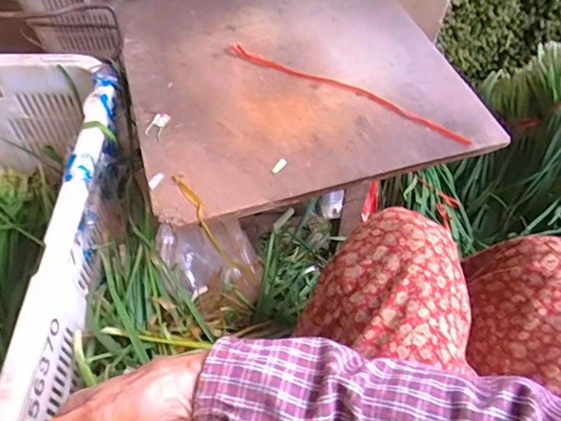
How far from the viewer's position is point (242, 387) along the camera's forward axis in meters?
0.28

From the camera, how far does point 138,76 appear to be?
587 mm

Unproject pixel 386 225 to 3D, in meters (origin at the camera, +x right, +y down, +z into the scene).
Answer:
(0.103, 0.015, 0.429)

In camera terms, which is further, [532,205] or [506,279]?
[532,205]

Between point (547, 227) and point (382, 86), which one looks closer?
point (382, 86)

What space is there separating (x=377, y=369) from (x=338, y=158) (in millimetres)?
273

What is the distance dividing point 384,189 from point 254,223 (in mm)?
335

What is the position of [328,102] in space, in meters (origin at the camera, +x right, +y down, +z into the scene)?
(0.060, -0.137, 0.560)

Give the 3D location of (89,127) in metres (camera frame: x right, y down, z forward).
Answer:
(-0.237, -0.103, 0.550)

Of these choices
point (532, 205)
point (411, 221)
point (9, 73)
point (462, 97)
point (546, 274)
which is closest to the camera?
point (411, 221)

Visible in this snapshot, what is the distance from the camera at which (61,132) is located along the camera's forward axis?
716 mm

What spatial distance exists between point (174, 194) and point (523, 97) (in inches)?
27.30

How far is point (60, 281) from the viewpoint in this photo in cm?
49.3

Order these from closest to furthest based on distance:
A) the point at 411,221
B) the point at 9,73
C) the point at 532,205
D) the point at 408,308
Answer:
the point at 408,308
the point at 411,221
the point at 9,73
the point at 532,205

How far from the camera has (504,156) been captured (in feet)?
2.65

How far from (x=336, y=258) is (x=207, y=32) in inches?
15.54

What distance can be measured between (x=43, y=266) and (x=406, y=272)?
0.35 metres

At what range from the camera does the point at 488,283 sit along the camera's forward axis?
52.2 cm

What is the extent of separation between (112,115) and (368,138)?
0.34m

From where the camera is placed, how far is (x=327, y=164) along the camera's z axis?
505 mm

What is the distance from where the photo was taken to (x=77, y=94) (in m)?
0.66

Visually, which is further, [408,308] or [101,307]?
[101,307]

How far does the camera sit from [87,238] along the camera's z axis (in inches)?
22.30
